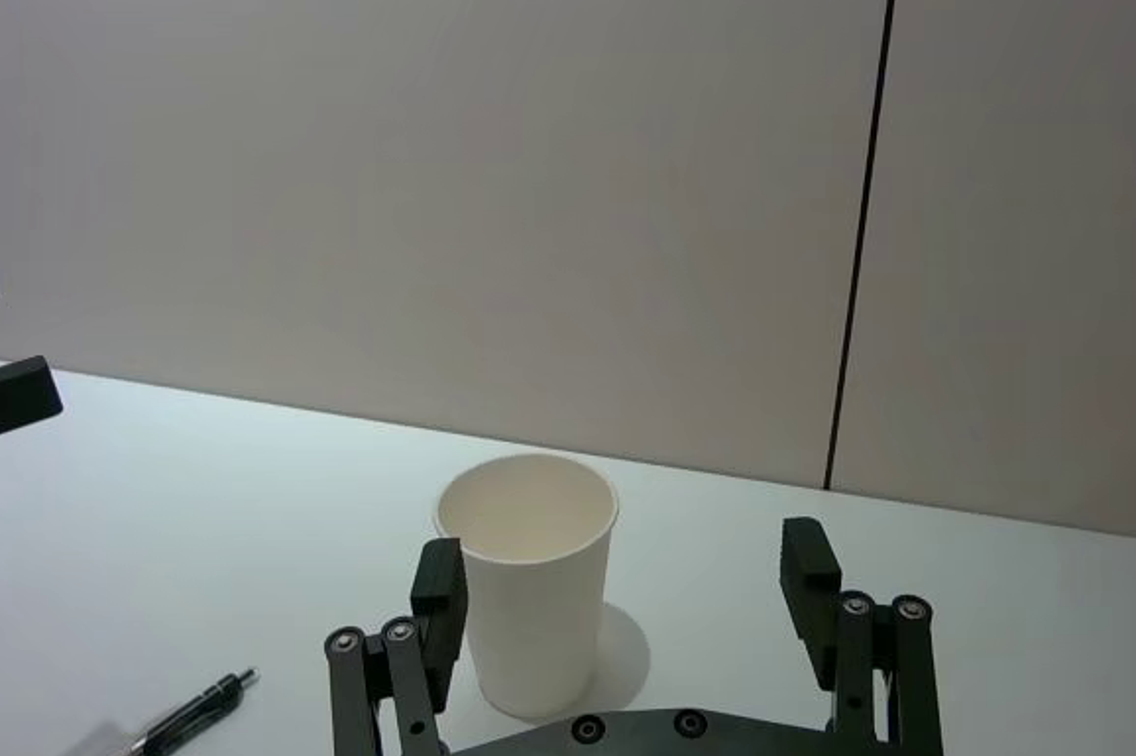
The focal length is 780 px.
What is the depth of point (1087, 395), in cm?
49.0
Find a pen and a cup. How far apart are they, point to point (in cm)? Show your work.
Pen: pixel (219, 702), depth ≈ 39.7 cm
Cup: pixel (533, 519), depth ≈ 41.5 cm
Difference across the image ≈ 18.6 cm
Depth difference = 41.5 - 39.7 = 1.8 cm
Straight-line distance = √(difference across the image² + depth difference²) = √(18.6² + 1.8²) = 18.7 cm
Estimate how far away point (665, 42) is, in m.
0.48
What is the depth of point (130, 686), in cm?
41.6
